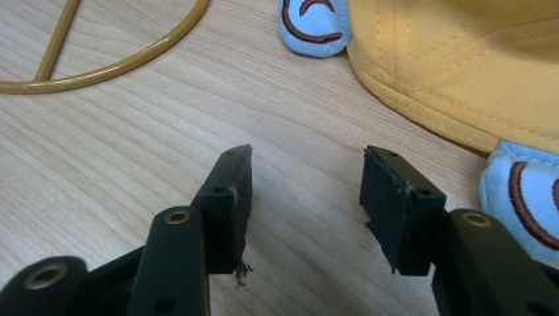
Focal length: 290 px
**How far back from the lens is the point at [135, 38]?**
15.5 centimetres

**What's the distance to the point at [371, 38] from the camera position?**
12.2 centimetres

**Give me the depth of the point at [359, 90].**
13.8 centimetres

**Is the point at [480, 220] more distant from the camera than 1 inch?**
Yes

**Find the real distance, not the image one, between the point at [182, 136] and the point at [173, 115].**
1.3 centimetres

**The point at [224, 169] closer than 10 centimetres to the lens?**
Yes

